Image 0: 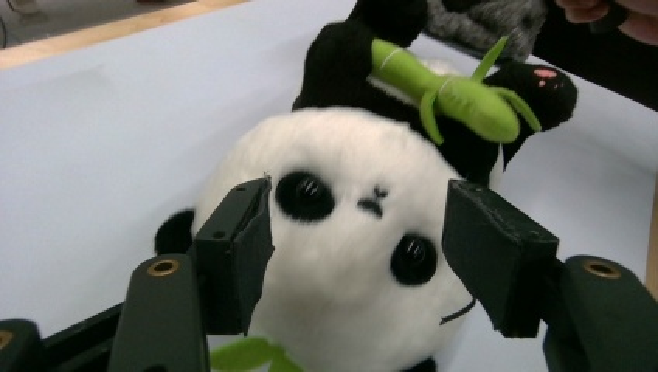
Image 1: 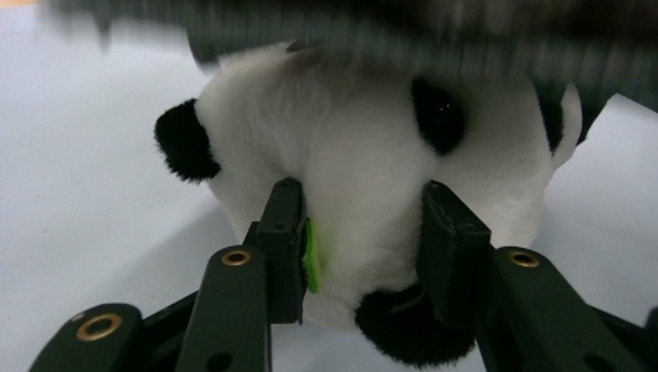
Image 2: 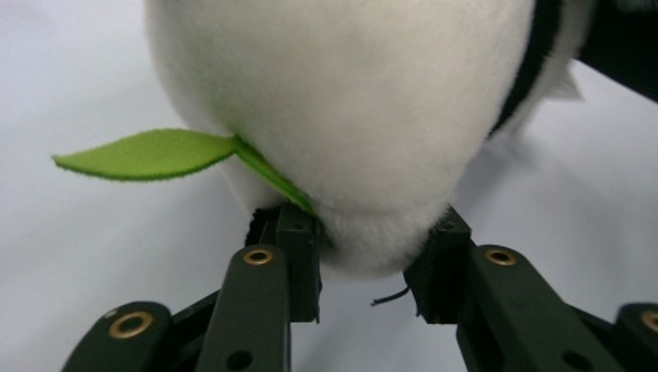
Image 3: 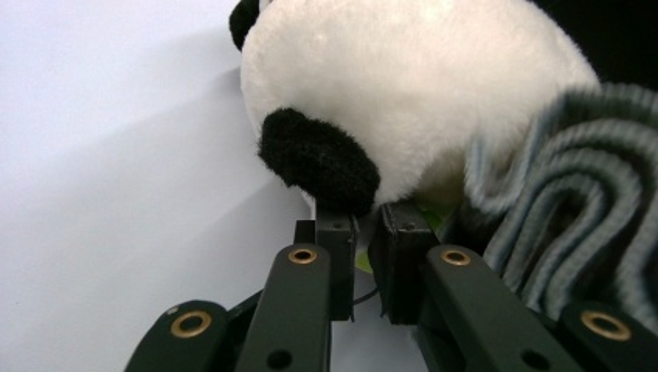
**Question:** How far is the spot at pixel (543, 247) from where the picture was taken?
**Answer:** 11 cm

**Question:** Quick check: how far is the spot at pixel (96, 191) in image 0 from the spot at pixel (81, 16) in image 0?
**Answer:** 174 cm

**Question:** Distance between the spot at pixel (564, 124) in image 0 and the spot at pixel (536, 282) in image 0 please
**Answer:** 39 cm

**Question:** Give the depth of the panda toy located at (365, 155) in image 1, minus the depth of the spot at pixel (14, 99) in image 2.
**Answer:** -7 cm

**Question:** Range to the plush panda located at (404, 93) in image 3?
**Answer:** 11 cm

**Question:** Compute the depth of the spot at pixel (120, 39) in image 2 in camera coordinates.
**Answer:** 21 cm

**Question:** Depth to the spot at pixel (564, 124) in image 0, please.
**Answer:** 38 cm

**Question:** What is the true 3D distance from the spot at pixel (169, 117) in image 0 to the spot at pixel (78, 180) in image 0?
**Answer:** 8 cm

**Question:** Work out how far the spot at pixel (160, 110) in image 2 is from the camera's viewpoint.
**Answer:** 18 cm

